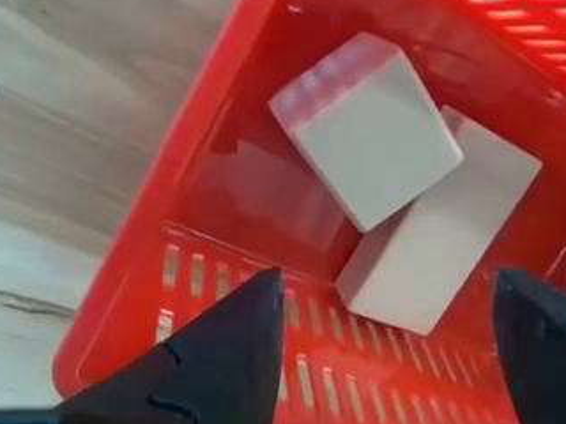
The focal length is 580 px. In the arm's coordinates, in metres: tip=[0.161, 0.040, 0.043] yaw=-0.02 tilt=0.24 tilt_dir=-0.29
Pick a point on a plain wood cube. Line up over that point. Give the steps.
Plain wood cube: at (358, 115)
Going straight down, the gripper lands at: (365, 233)
Gap right in the picture ≈ -0.003 m
Gap up in the picture ≈ 0.028 m
Picture right, in the arm's axes = (cos(yaw), sin(yaw)) = (cos(-0.02), sin(-0.02)) = (1.000, -0.020)
Picture up, in the arm's axes = (-sin(yaw), cos(yaw)) = (0.020, 1.000)
Move = gap right × picture right + gap up × picture up = -0.003 × (1.000, -0.020) + 0.028 × (0.020, 1.000) = (-0.002, 0.028) m
Goal = tip + move = (0.161, 0.040) + (-0.002, 0.028) = (0.159, 0.068) m
Distance to move = √((-0.002)² + 0.028²) = 0.028 m
Lined up before moving (within 0.02 m)? 0.028 ≥ 0.02, so no
